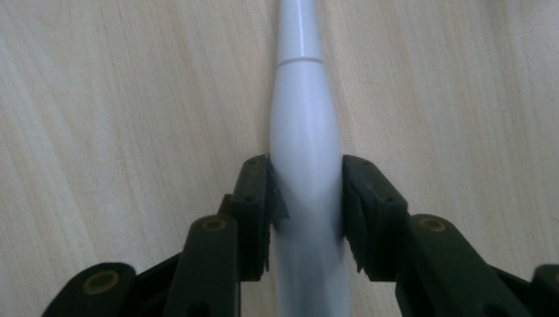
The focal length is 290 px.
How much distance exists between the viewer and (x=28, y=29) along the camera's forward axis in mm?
111

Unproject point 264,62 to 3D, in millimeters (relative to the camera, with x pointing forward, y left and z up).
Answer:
(114, 6, 38)

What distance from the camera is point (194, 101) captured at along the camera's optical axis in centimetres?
11.3

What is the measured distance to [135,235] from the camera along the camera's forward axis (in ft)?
0.38

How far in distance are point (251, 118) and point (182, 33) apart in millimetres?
43

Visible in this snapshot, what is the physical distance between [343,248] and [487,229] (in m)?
0.07

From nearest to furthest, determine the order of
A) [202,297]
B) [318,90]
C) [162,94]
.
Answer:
[202,297] → [318,90] → [162,94]

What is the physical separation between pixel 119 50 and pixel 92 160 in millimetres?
44

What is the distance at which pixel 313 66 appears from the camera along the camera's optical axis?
84mm

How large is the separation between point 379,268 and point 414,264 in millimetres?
15

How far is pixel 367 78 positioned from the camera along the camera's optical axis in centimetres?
11.5

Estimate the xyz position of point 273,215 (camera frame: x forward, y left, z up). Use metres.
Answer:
(0.086, 0.002, -0.017)

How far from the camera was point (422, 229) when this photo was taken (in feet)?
0.21

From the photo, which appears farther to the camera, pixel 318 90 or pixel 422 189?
pixel 422 189

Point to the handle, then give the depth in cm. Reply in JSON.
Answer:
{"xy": [305, 152], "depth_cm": 8.3}

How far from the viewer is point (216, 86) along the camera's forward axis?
113 mm

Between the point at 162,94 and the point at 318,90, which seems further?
the point at 162,94

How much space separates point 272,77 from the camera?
114 mm
